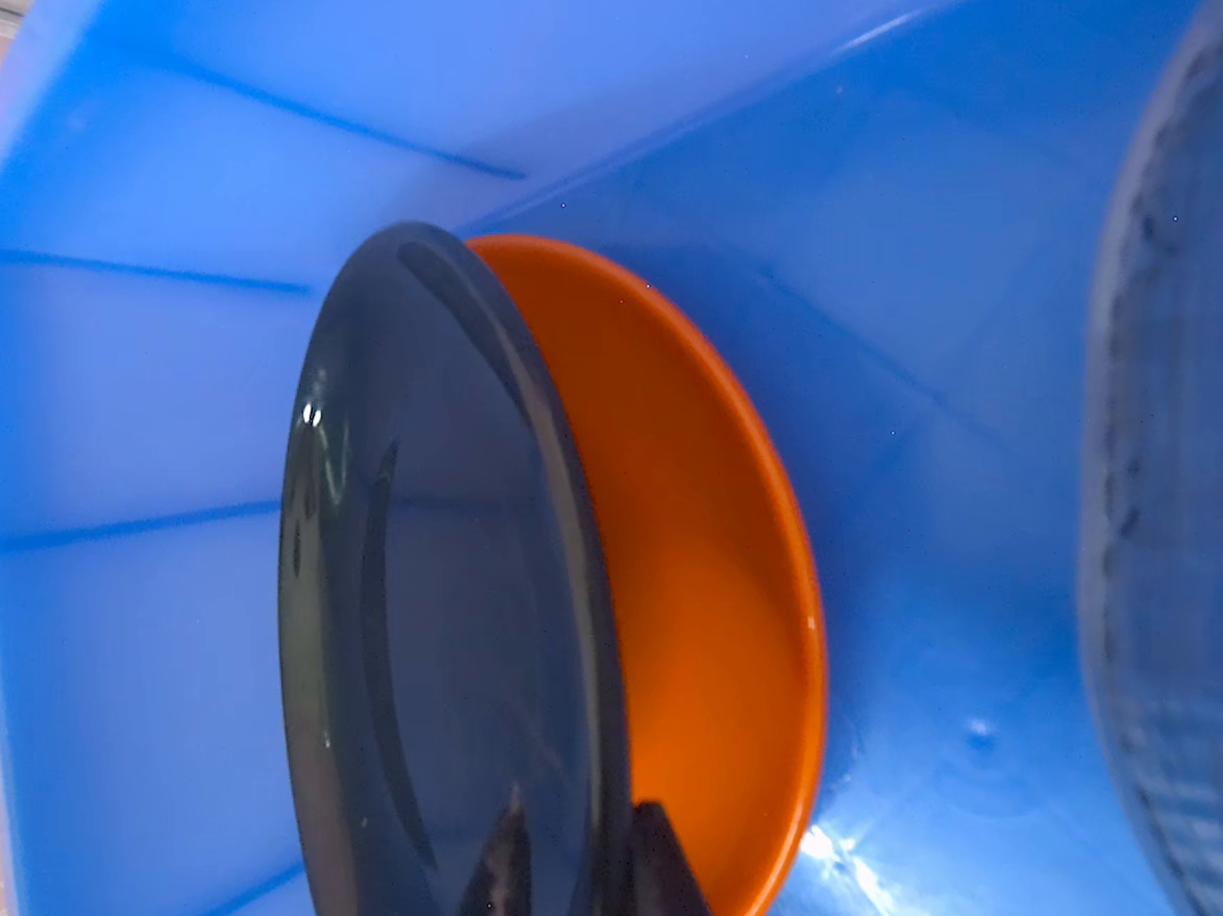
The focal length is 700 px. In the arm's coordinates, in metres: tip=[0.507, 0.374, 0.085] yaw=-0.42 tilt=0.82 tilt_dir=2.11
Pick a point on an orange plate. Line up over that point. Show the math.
Orange plate: pixel (689, 488)
Spot straight below the gripper: (717, 738)
Offset right in the image ≈ -0.004 m
Offset up in the image ≈ 0.042 m
Image right, in the arm's axes = (cos(yaw), sin(yaw)) = (cos(-0.42), sin(-0.42)) = (0.913, -0.408)
Image up, in the arm's axes = (-sin(yaw), cos(yaw)) = (0.408, 0.913)
Move = offset right * image right + offset up * image up = -0.004 * (0.913, -0.408) + 0.042 * (0.408, 0.913) = (0.013, 0.040) m
New position = tip + move = (0.507, 0.374) + (0.013, 0.040) = (0.520, 0.414) m
Length of the move = sqrt(0.013^2 + 0.040^2) = 0.042 m
Already lined up (within 0.02 m)? 0.042 >= 0.02, so no
